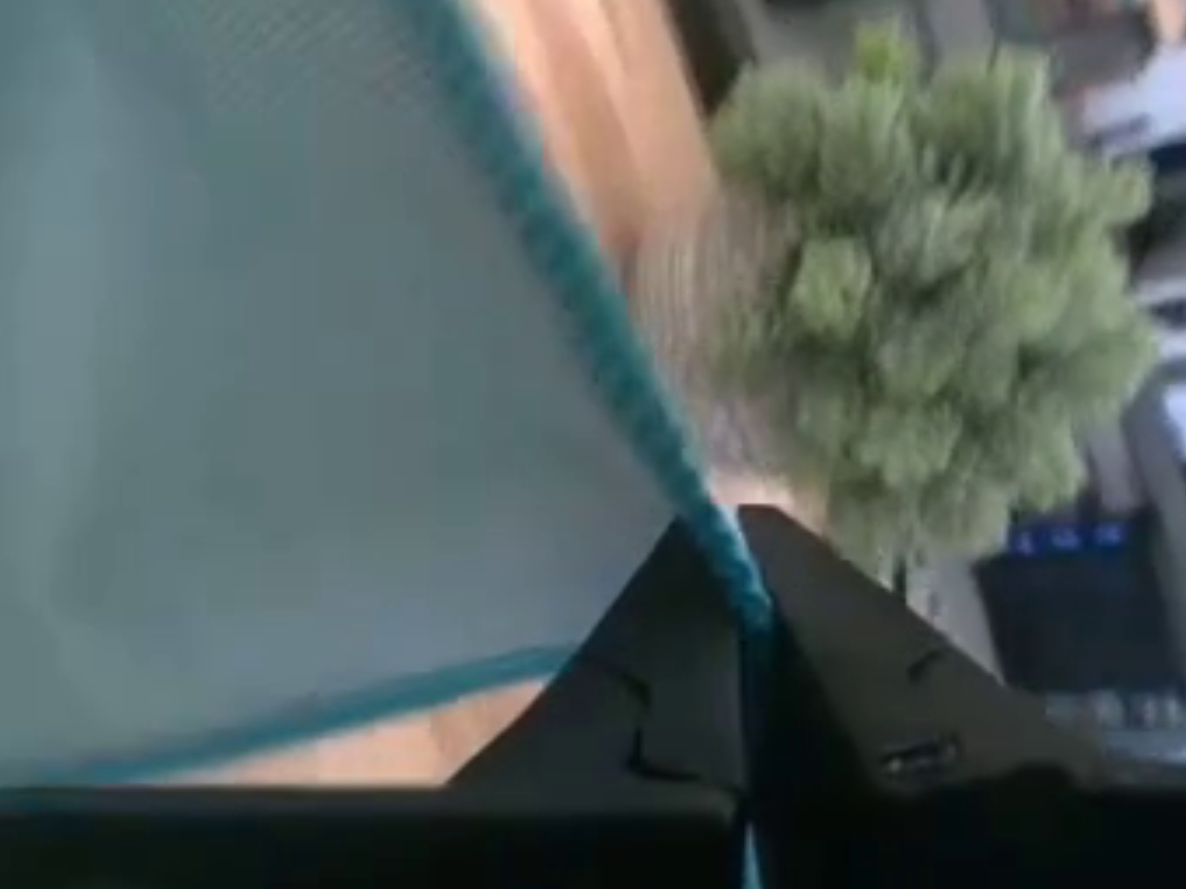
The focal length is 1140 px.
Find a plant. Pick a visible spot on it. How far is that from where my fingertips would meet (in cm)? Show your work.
Where the fingertips would meet: pixel (715, 550), depth: about 10.9 cm
Plant: pixel (935, 327), depth: about 26.4 cm
Forward = object depth - fingertip depth = 26.4 - 10.9 = 15.5 cm
Right of the fingertips: about 6.6 cm
Down from the fingertips: about -2.5 cm
Distance = sqrt(forward^2 + right^2 + down^2) = sqrt(15.5^2 + 6.6^2 + (-2.5)^2) = 17.0 cm
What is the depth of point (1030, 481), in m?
0.292
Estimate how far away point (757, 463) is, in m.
0.329
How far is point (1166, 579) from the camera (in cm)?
286.8
